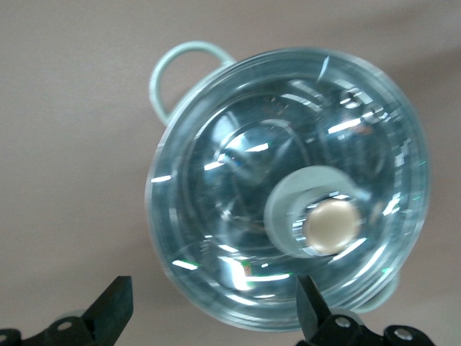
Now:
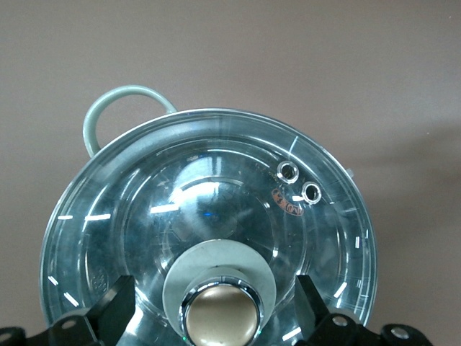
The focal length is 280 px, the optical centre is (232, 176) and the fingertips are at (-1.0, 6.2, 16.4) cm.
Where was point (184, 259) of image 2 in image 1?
[281, 191]
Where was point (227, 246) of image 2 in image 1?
[314, 171]
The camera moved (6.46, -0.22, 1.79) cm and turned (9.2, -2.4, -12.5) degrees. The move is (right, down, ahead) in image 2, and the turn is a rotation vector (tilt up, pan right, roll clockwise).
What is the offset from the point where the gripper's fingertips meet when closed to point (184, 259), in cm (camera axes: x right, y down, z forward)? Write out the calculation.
Same point in image 1: (281, 191)
Lens distortion: small
Without the rotation = (281, 191) rotated by (-9.2, 2.4, 12.5) degrees = (285, 249)
Shift in x = 285 - 184 = 101 px
Pixels from centre = 285 - 232 = 53 px
Depth = (focal length * move right - pixels from centre * move ahead) / shift = (280 * 6.46 - 53 * 1.79) / 101 = (1808.8 - 94.87) / 101 = 1713.93 / 101 = 17.0 cm
Right of the camera = (x - centre x) * depth / focal length = (184 - 232) * 17.0 / 280 = -2.9 cm
Down from the camera = (y - centre y) * depth / focal length = (259 - 176) * 17.0 / 280 = 5.0 cm
From the fingertips = (right, down, depth) - fingertips = (-2.9, 5.0, 17.0) - (-1.0, 6.2, 16.4) = (-1.9, -1.2, 0.6) cm
Between the fingers? maybe
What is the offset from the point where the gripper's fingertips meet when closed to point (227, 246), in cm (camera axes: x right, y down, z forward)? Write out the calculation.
Same point in image 1: (314, 171)
Lens distortion: small
Without the rotation = (314, 171) rotated by (-9.2, 2.4, 12.5) degrees = (322, 236)
Shift in x = 322 - 227 = 95 px
Pixels from centre = 322 - 232 = 90 px
Depth = (focal length * move right - pixels from centre * move ahead) / shift = (280 * 6.46 - 90 * 1.79) / 95 = (1808.8 - 161.1) / 95 = 1647.7 / 95 = 17.3 cm
Right of the camera = (x - centre x) * depth / focal length = (227 - 232) * 17.3 / 280 = -0.3 cm
Down from the camera = (y - centre y) * depth / focal length = (246 - 176) * 17.3 / 280 = 4.3 cm
From the fingertips = (right, down, depth) - fingertips = (-0.3, 4.3, 17.3) - (-1.0, 6.2, 16.4) = (0.7, -1.9, 0.9) cm
Between the fingers? maybe
